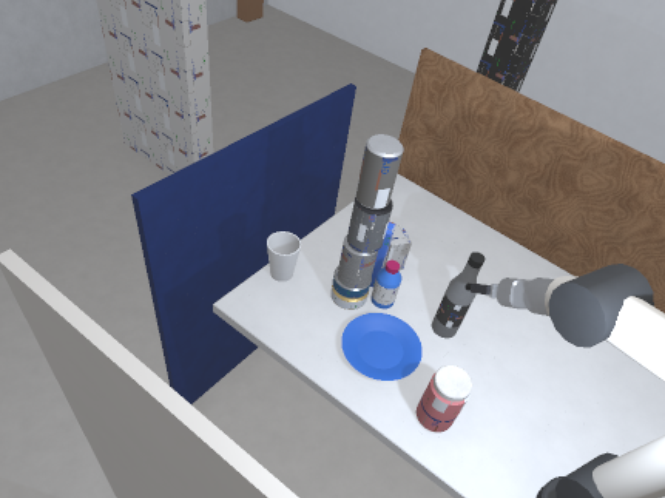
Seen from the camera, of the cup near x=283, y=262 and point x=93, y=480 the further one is point x=93, y=480.
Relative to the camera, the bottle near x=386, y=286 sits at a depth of 1142 mm.
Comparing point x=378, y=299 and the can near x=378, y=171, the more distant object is point x=378, y=299.
